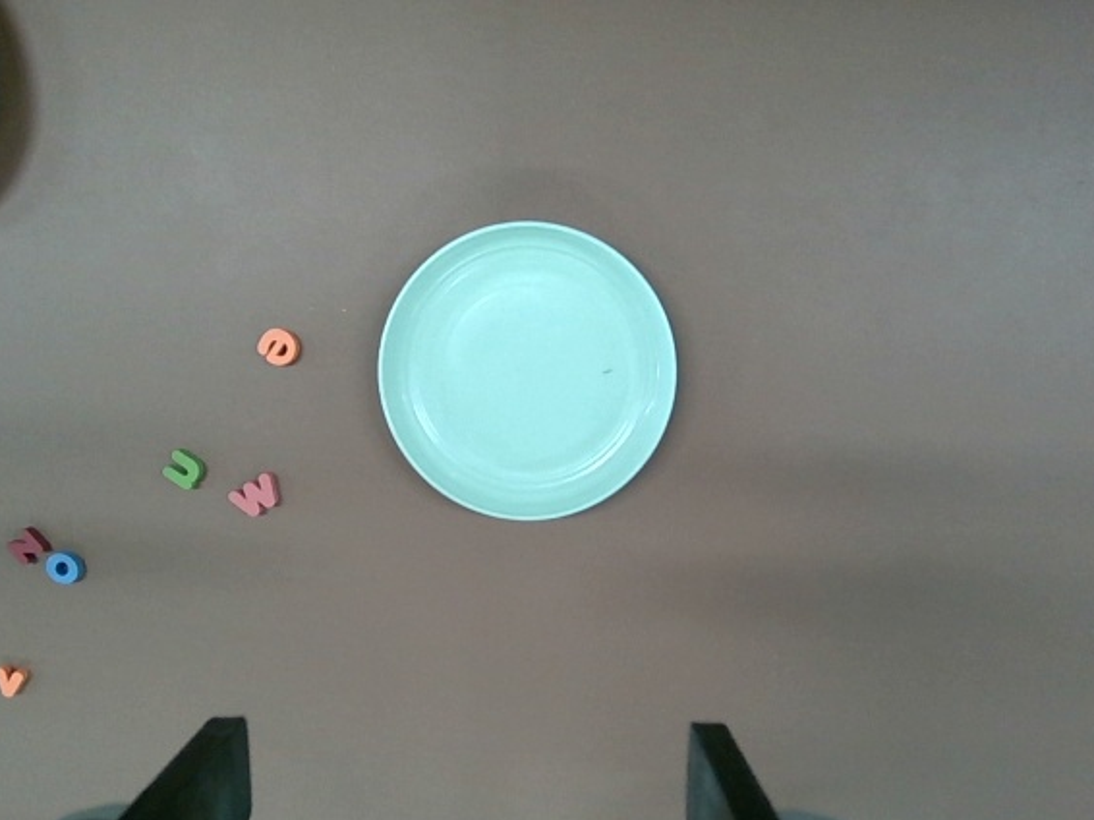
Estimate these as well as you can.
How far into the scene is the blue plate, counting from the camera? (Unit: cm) about 51.5 centimeters
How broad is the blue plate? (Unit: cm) about 19.7 centimeters
